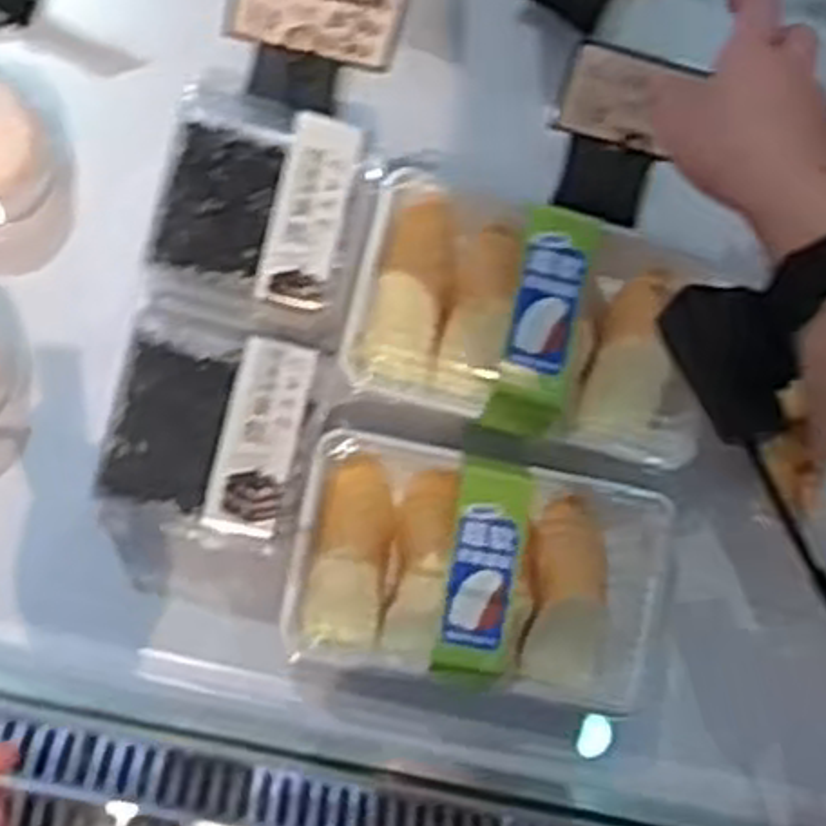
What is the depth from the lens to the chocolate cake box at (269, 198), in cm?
69.9
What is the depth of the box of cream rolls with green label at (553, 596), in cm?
70.9
